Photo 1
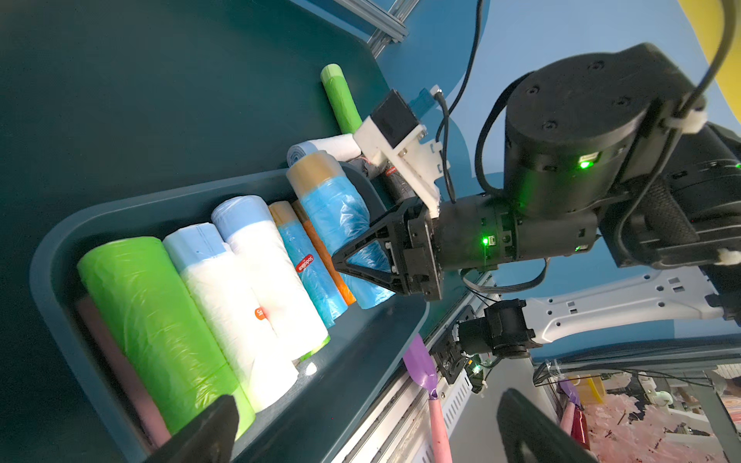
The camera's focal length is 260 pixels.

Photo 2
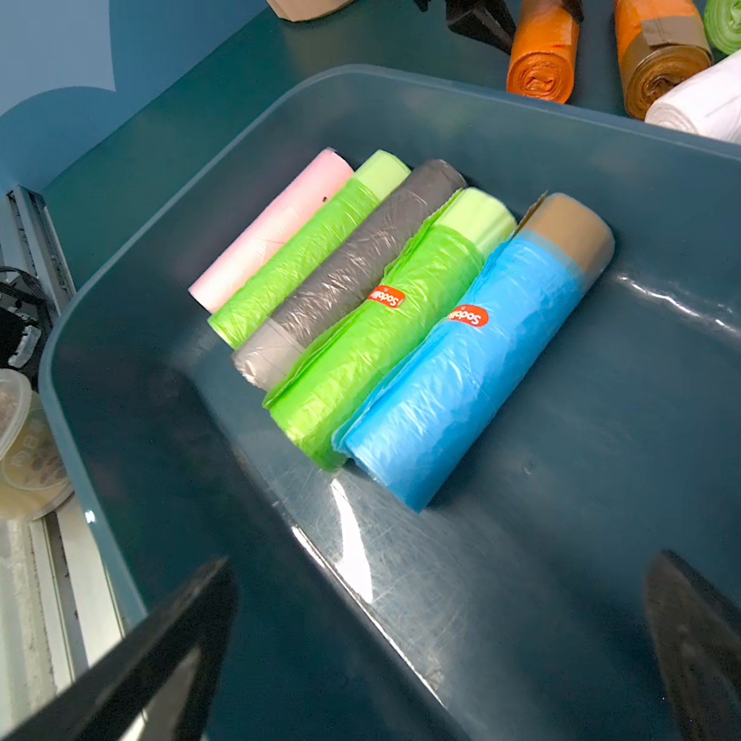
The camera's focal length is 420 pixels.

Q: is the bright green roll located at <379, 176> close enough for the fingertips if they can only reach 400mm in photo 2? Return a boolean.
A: true
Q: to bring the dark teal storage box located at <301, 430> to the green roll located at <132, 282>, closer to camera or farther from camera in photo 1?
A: closer
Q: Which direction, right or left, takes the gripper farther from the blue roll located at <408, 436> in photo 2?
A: right
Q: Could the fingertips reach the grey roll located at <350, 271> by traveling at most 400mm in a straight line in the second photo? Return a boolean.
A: true
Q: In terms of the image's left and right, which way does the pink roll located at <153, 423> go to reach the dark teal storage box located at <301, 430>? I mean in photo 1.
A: right
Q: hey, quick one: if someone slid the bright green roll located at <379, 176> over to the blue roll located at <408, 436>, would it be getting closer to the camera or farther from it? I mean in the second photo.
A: closer
